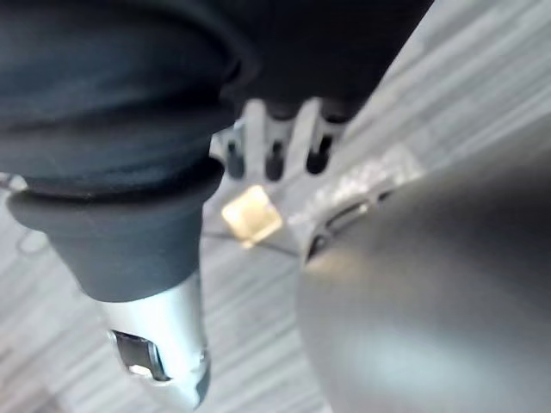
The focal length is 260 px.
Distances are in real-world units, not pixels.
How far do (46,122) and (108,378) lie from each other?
91.1cm

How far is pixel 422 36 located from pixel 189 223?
741 mm

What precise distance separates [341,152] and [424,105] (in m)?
0.204

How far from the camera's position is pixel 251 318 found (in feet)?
2.013

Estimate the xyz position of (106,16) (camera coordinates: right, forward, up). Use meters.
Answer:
(-0.021, 0.034, 0.026)

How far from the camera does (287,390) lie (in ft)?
1.913

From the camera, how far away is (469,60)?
0.560m

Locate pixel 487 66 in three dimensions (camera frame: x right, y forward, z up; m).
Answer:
(0.473, 0.552, 0.323)

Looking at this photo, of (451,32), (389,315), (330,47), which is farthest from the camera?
(451,32)

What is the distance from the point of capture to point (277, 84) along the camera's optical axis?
6.7cm

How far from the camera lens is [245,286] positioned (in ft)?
2.038

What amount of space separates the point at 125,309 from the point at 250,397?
0.674 metres

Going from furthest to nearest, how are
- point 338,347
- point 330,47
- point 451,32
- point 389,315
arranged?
point 451,32, point 338,347, point 389,315, point 330,47

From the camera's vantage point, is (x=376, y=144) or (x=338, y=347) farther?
(x=376, y=144)

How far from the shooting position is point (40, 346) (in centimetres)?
78.5

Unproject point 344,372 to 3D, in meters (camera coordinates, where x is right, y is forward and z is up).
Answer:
(0.034, 0.115, -0.070)

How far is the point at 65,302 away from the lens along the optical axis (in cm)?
76.0

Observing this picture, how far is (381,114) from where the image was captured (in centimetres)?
58.8

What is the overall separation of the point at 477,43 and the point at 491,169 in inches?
27.87

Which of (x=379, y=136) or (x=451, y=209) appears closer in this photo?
(x=451, y=209)

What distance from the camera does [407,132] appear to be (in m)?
0.576

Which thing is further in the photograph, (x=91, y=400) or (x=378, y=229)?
(x=91, y=400)

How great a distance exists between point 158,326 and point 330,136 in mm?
109
